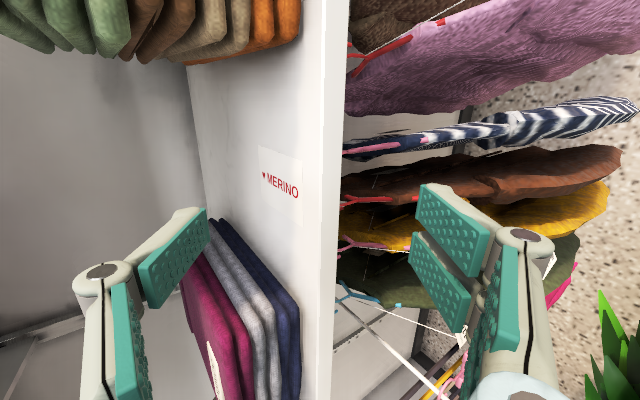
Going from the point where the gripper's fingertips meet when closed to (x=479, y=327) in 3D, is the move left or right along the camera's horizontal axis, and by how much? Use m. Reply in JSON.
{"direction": "right", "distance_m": 0.053}

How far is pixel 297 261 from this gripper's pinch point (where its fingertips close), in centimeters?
9.7

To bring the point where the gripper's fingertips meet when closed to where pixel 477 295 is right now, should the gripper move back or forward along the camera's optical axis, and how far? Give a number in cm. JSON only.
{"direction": "back", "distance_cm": 3.4}

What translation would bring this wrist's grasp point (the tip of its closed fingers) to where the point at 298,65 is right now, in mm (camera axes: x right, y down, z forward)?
(-9, -96, 32)

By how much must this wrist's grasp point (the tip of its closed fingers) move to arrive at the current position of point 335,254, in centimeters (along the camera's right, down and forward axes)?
(1.5, 2.5, 7.0)

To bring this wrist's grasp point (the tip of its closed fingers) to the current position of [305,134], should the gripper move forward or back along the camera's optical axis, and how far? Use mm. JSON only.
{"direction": "forward", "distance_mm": 41}

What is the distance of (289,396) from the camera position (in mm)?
260

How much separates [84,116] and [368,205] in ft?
1.442

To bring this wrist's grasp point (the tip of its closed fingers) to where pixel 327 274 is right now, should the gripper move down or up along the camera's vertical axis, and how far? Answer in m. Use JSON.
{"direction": "down", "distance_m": 0.041}

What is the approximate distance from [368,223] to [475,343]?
0.318m

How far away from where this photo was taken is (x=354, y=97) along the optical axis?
360 millimetres

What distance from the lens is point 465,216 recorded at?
96mm

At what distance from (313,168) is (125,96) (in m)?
0.333

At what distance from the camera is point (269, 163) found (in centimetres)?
22.0

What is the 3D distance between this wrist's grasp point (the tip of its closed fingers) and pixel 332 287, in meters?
0.097

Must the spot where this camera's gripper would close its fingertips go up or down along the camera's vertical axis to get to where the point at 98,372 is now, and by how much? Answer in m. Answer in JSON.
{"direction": "down", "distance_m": 0.021}

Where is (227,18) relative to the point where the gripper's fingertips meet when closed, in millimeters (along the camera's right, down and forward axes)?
(-43, -106, 6)

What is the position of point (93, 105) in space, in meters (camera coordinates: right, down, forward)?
(-0.285, -0.119, 0.339)

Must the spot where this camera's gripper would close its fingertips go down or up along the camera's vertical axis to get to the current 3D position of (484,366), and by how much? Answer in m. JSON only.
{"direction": "down", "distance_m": 0.017}

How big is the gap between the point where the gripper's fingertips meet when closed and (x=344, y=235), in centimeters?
25.1
